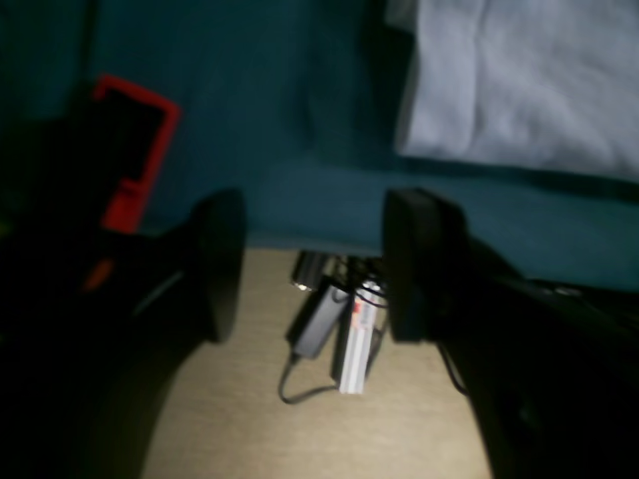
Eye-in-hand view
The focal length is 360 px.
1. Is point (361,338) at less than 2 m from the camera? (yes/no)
yes
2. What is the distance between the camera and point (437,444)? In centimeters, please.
113
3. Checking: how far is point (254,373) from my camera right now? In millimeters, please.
981
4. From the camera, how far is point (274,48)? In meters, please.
0.15
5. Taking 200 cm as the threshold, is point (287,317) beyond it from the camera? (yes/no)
no
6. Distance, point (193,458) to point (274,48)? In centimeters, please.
113
